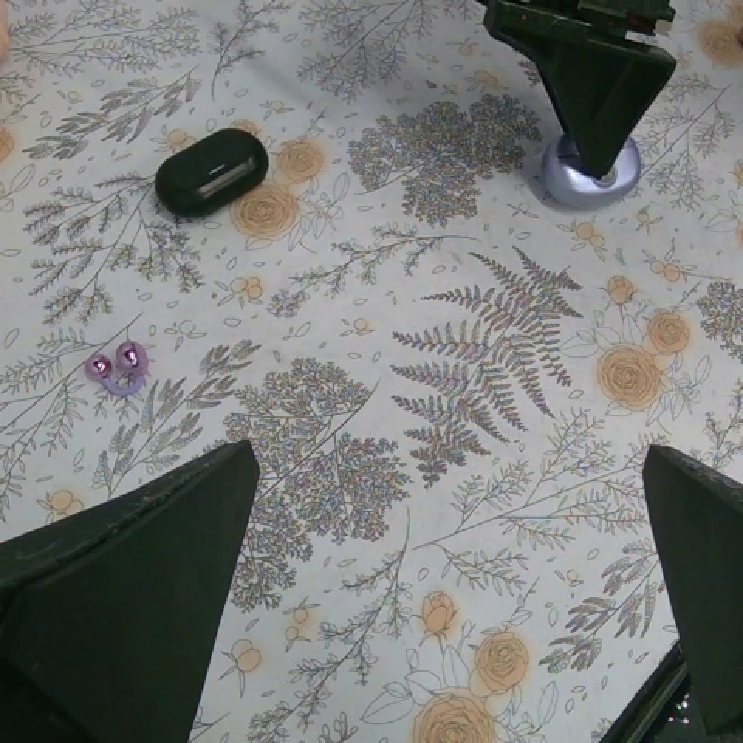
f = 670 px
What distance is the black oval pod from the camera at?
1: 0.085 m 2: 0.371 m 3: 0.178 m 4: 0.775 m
2
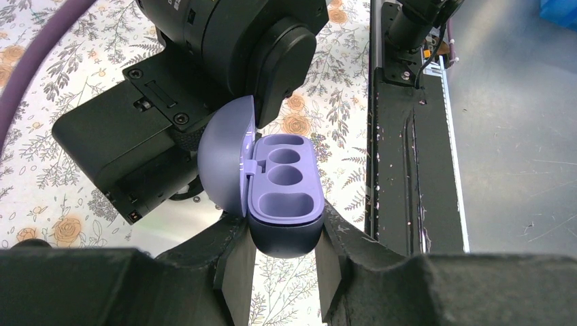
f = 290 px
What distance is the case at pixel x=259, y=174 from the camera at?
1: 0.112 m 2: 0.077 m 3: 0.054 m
1
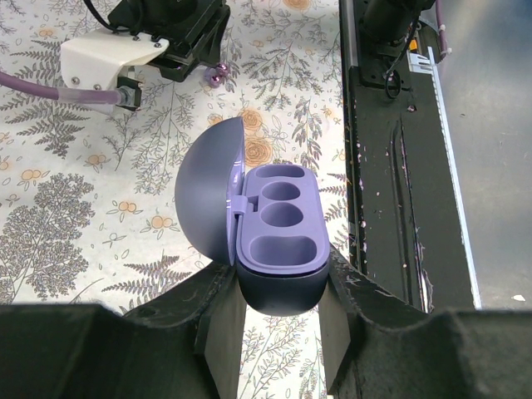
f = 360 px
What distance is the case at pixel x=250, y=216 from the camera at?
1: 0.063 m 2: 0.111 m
2
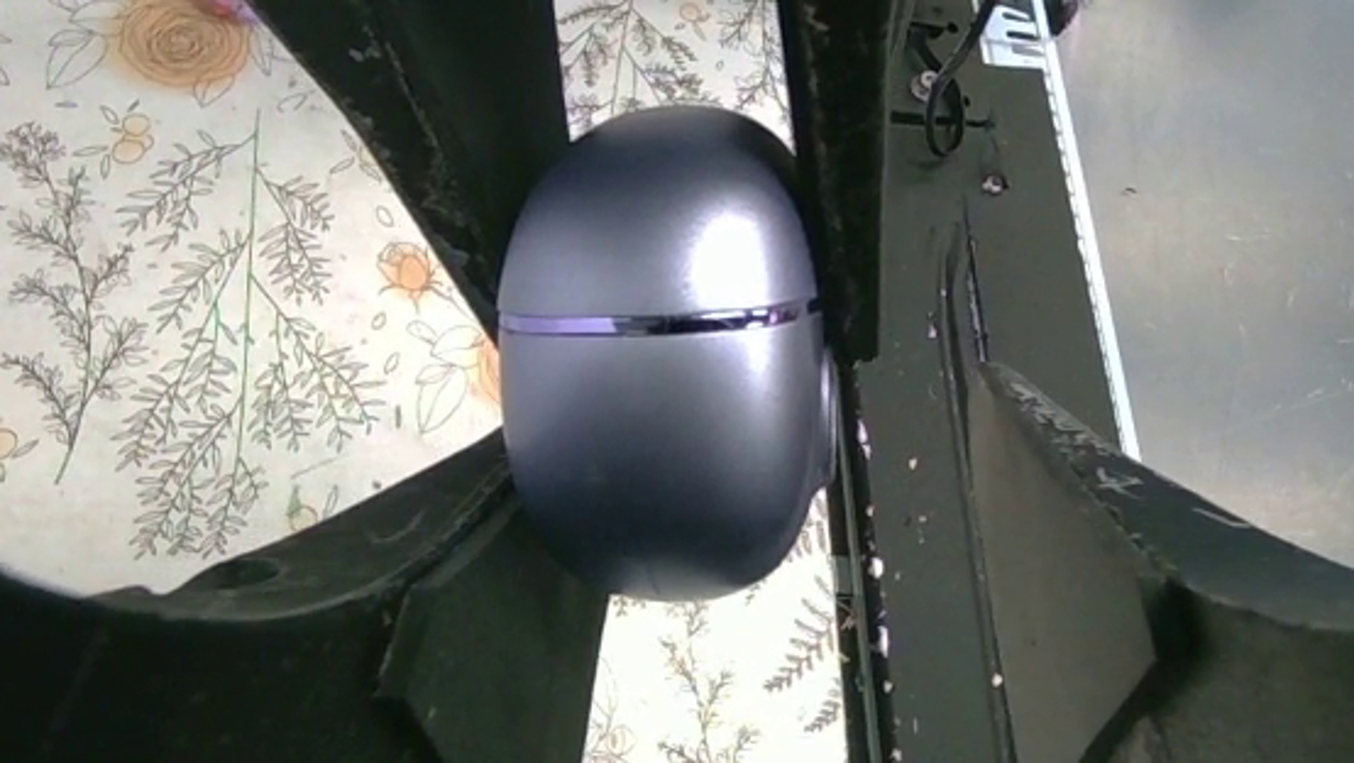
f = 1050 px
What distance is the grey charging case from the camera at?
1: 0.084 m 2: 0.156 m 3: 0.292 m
1
